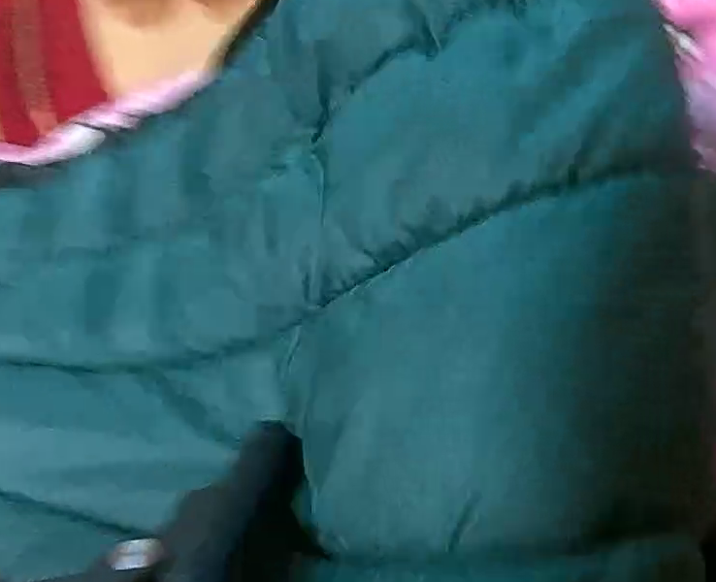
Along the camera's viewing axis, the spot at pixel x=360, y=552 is 9.1 centimeters out.
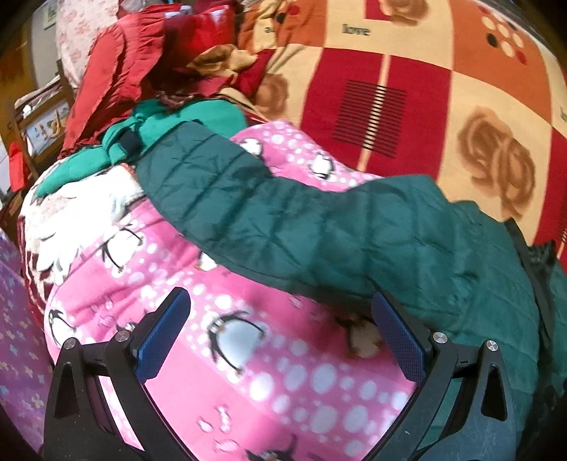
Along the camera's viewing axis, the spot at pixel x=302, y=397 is 13.6 centimeters out.
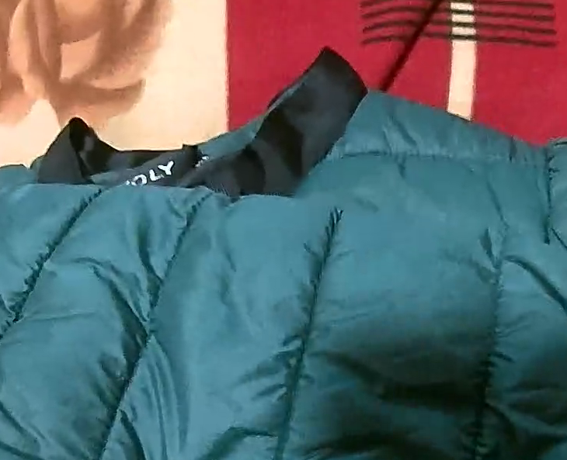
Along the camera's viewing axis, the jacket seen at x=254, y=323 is 12.2 centimeters out.
